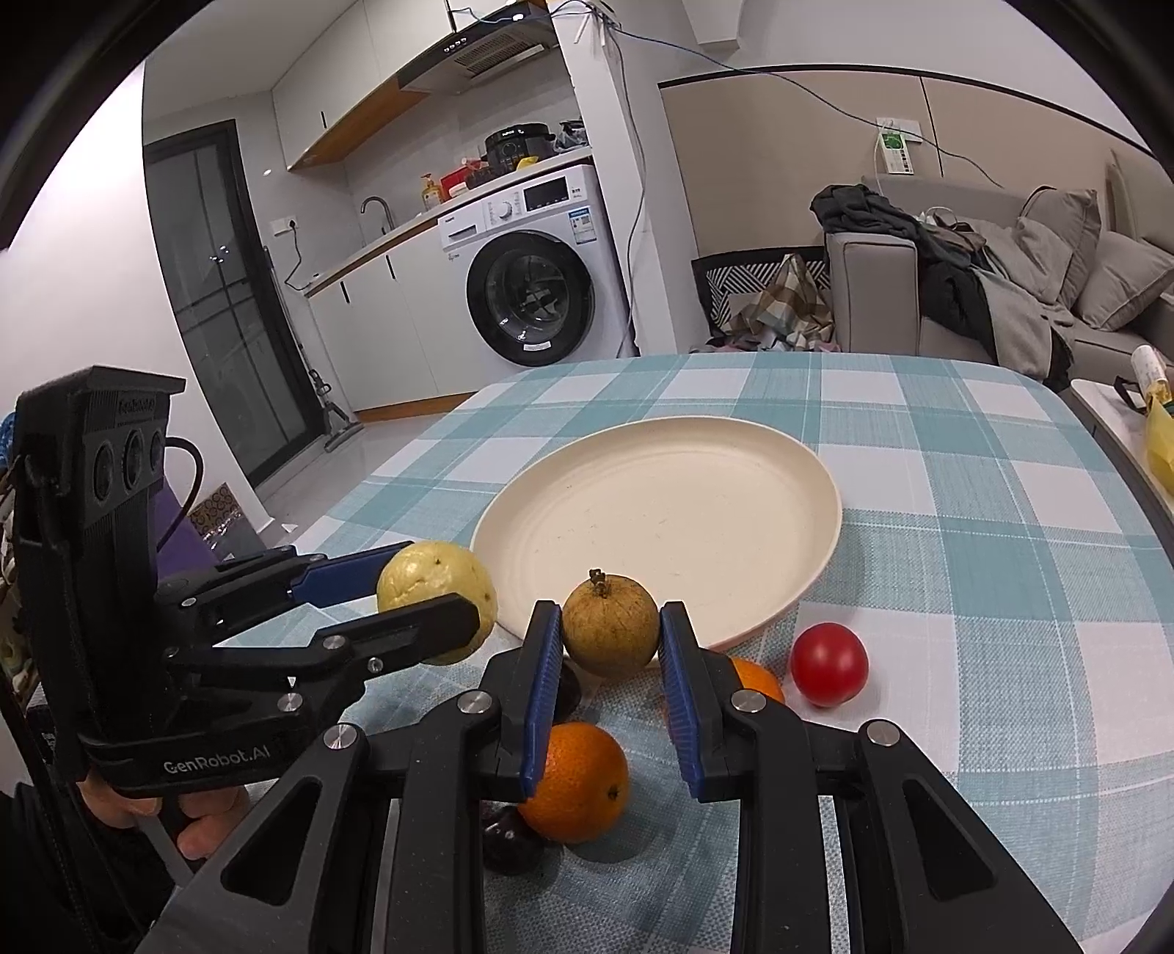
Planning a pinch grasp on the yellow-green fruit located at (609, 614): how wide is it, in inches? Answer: In reality, the yellow-green fruit located at (609, 614) is 1.0 inches wide.
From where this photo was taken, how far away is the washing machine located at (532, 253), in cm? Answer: In camera coordinates, the washing machine located at (532, 253) has a depth of 121.5 centimetres.
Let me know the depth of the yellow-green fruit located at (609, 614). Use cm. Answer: The range from the camera to the yellow-green fruit located at (609, 614) is 10.9 centimetres.
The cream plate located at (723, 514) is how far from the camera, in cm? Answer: Looking through the camera, the cream plate located at (723, 514) is about 24.5 centimetres away.
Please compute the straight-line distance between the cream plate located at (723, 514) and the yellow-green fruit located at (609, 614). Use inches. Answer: Measured point to point, the cream plate located at (723, 514) and the yellow-green fruit located at (609, 614) are 6.0 inches apart.
